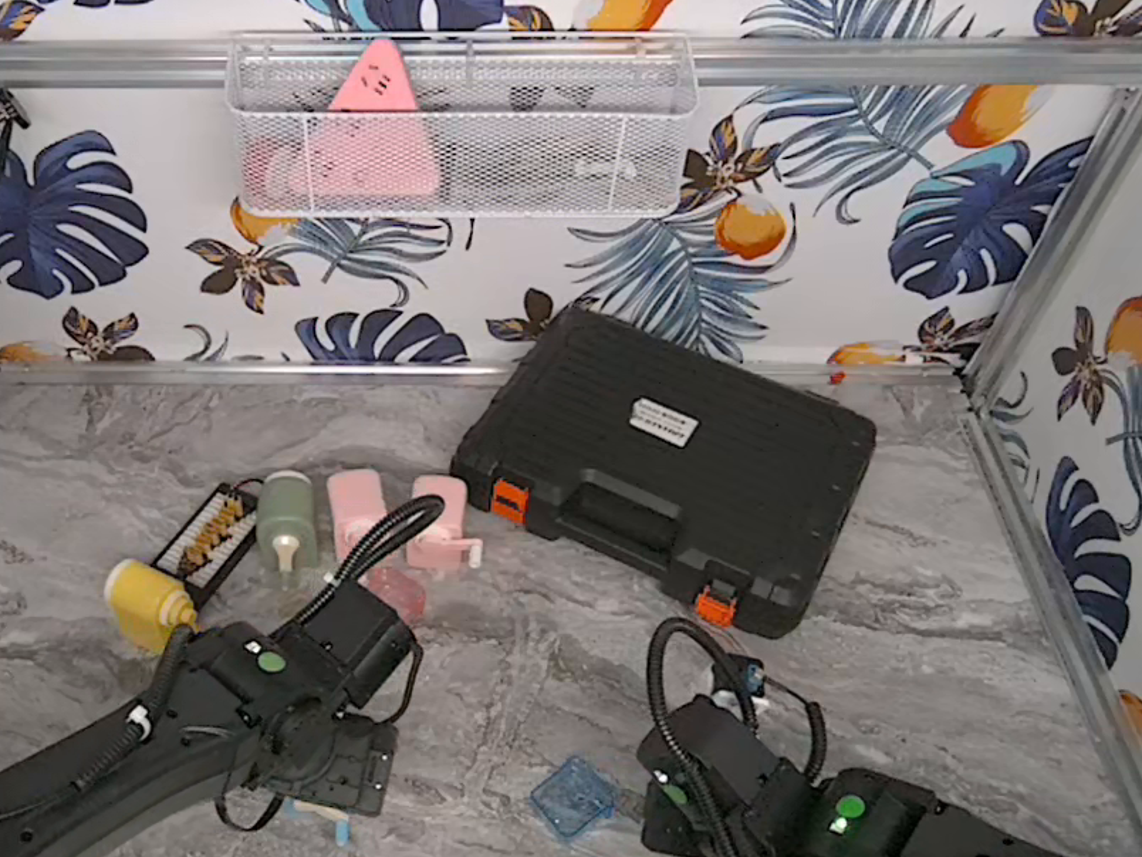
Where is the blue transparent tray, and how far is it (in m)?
(571, 795), 0.921 m
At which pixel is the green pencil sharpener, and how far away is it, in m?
(290, 539), 1.019 m
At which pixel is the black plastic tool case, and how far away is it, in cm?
(766, 486), 104.9 cm
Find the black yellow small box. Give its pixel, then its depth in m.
(213, 540), 1.073 m
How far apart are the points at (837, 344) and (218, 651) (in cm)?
95.7
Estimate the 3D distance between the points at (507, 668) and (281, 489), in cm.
28.2
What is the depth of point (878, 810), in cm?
59.3
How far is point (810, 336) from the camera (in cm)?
126.1
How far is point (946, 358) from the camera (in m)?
1.286
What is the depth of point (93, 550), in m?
1.091
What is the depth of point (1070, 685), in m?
1.008
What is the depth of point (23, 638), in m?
1.016
